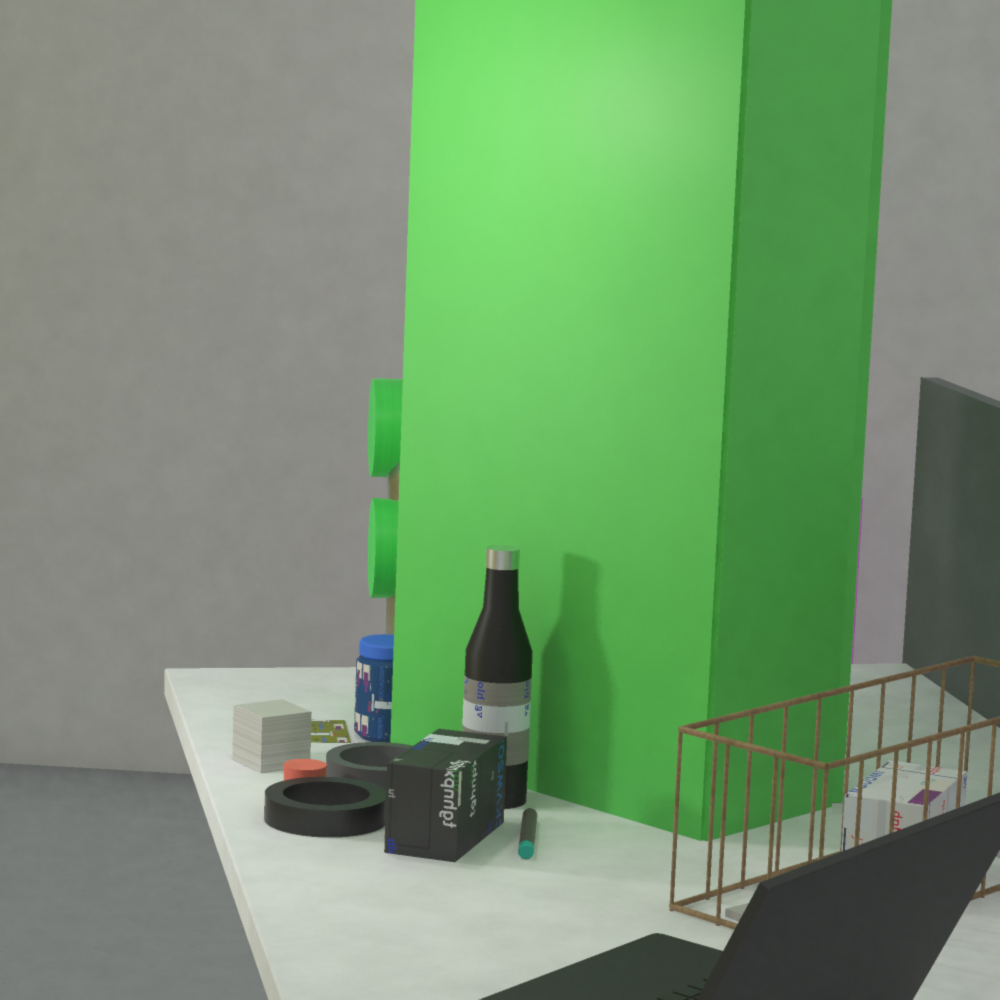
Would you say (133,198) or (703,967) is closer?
(703,967)

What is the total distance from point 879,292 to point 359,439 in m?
1.108

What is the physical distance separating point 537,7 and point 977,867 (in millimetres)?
921

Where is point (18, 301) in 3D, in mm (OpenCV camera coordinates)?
(-998, -411, 5897)

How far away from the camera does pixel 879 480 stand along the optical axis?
5.827m

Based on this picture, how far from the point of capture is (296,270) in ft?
19.171

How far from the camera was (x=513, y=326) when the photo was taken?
255.7 cm

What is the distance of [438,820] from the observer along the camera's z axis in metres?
2.366

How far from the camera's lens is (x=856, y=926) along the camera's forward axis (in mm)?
1853

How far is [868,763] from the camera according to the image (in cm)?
273.9

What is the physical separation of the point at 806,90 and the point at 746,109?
0.080 m

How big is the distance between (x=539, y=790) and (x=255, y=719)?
0.885ft

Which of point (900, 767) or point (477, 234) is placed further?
point (477, 234)

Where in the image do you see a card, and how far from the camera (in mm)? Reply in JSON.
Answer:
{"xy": [329, 731], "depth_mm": 2775}

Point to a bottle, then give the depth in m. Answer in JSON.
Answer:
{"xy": [501, 670], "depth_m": 2.508}

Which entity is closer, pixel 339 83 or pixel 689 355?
pixel 689 355

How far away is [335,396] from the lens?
19.295 feet

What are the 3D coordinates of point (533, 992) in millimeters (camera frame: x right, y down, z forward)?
(24, 351, 2026)

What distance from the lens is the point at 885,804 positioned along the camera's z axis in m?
2.298
